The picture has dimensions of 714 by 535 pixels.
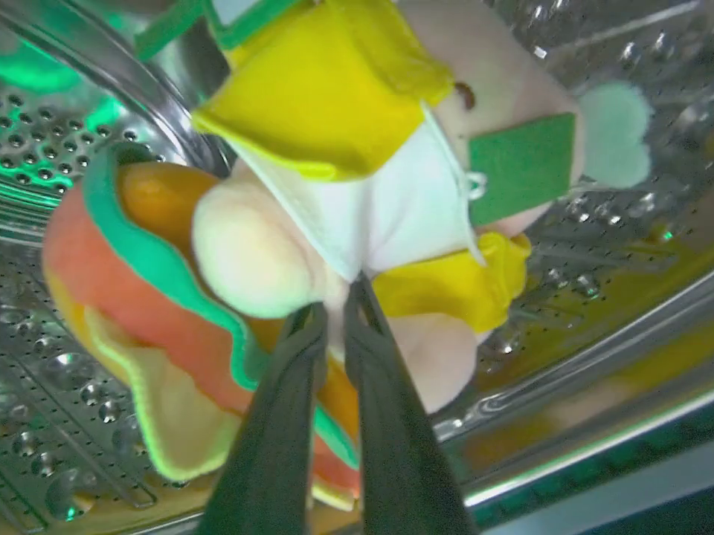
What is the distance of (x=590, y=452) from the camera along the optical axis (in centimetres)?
12.0

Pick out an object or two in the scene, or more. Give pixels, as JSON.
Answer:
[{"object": "plush toy", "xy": [243, 250]}]

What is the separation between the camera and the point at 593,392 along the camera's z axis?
0.131 meters

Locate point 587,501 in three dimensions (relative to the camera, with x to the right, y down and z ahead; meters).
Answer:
(0.073, 0.075, 0.116)

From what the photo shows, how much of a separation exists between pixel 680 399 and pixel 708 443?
0.013 meters

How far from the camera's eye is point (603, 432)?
11.9 cm

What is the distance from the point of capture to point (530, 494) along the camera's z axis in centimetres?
12.7

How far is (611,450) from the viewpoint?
0.117 metres

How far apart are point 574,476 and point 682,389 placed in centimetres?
4.3

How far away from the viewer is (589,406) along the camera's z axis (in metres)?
0.129

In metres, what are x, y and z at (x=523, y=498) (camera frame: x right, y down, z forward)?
(0.058, 0.081, 0.127)

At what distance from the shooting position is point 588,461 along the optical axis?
12.0 centimetres

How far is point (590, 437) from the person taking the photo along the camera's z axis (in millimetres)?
121
